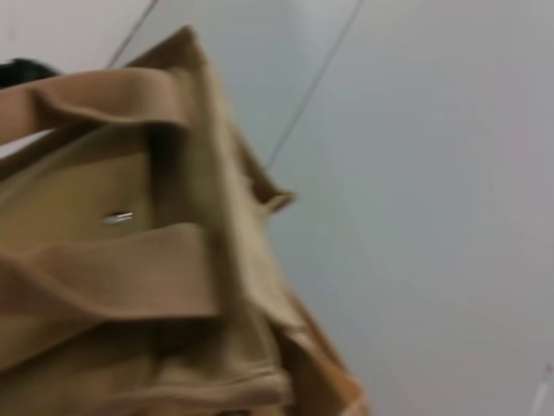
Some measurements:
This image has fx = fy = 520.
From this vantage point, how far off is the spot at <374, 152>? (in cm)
65.4
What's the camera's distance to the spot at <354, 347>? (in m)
0.547
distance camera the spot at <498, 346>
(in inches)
19.6
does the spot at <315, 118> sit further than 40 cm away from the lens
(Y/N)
Y
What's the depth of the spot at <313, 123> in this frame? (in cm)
70.8
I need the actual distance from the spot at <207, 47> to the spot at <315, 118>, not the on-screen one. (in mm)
258
